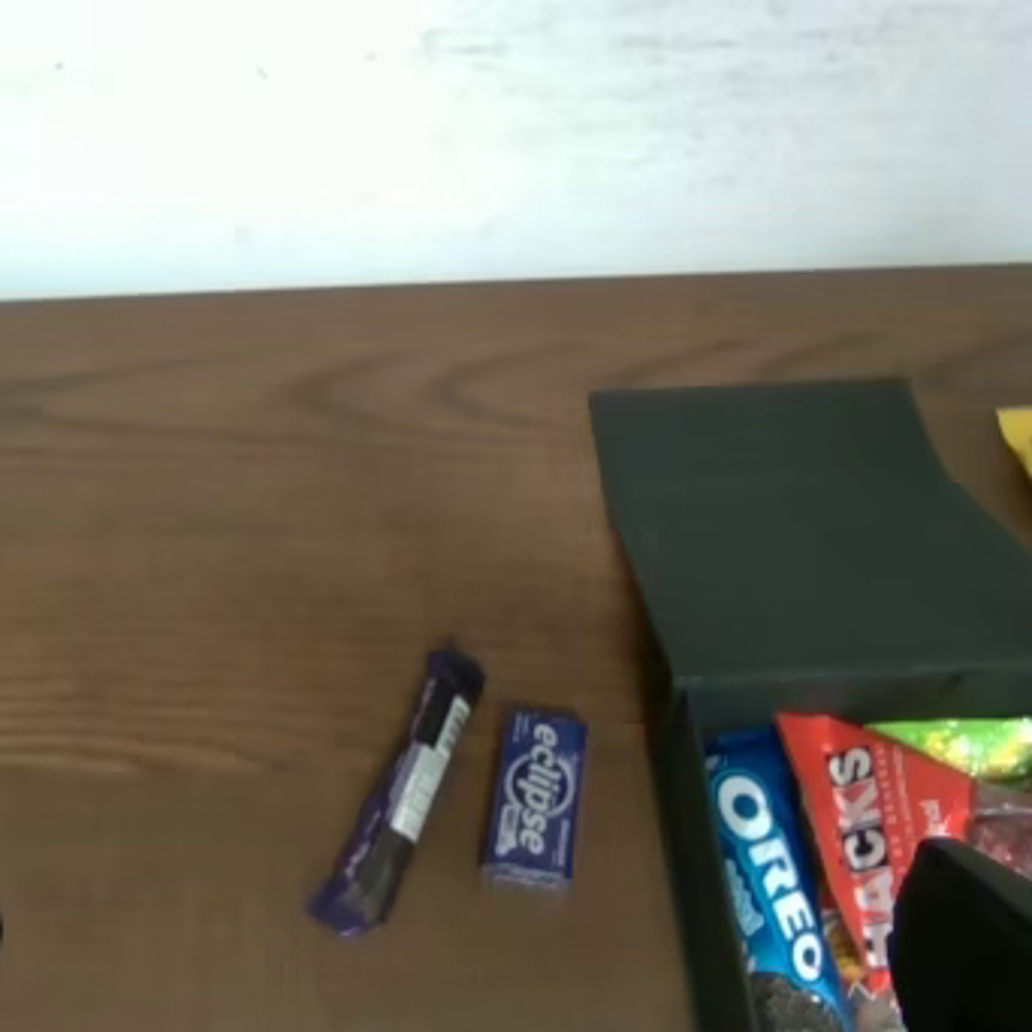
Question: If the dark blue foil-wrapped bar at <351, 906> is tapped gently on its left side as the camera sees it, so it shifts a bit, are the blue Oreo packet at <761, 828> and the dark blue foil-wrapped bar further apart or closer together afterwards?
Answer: Closer together.

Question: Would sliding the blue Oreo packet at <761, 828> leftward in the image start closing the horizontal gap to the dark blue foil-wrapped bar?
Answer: Yes.

